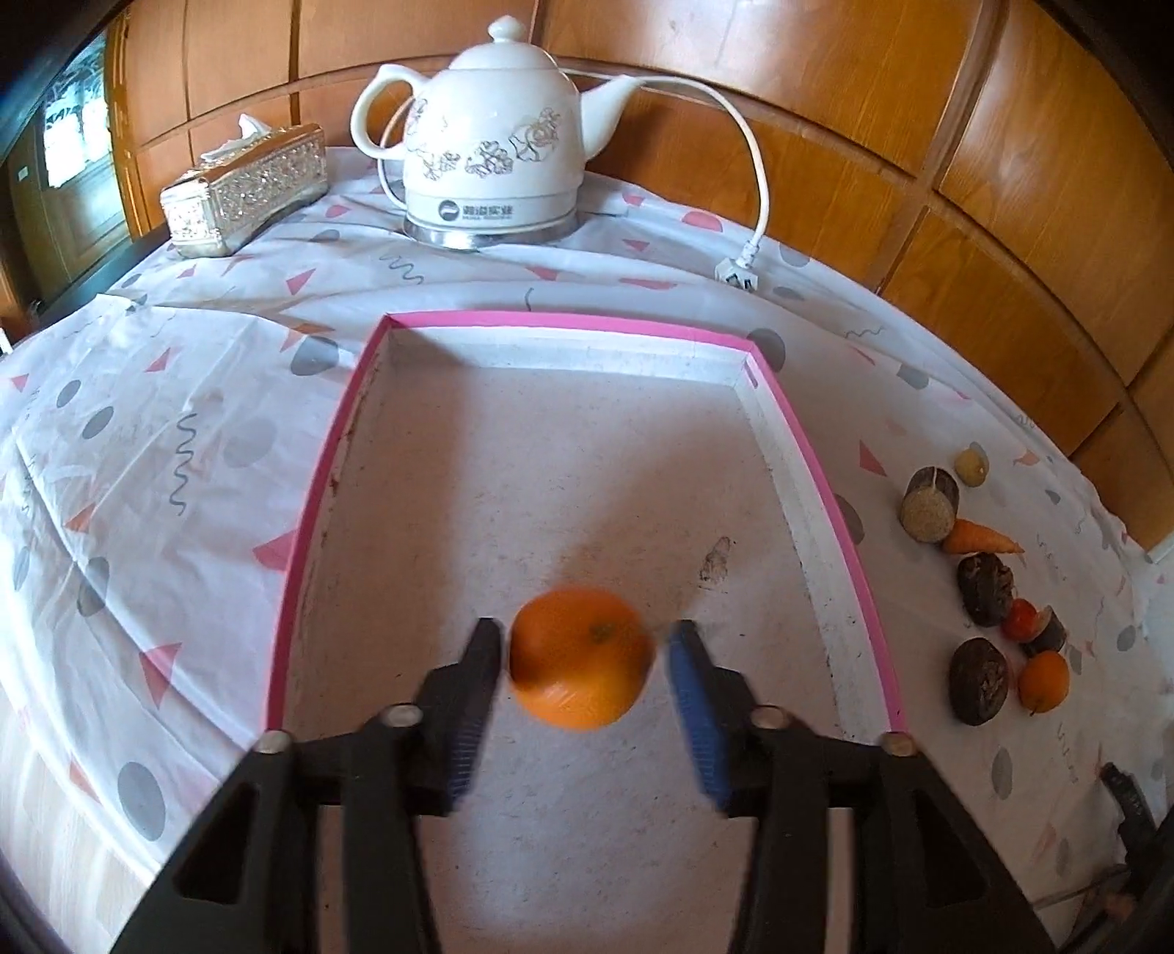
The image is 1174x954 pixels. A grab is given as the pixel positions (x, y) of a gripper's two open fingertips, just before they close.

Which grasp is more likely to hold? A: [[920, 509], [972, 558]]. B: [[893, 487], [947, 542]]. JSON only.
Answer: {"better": "B", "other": "finger_hits_object"}

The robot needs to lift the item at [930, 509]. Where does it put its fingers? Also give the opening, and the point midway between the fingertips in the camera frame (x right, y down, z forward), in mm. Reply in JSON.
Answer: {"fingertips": [[887, 481], [951, 539]], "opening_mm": 54, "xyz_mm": [183, 0, 194]}

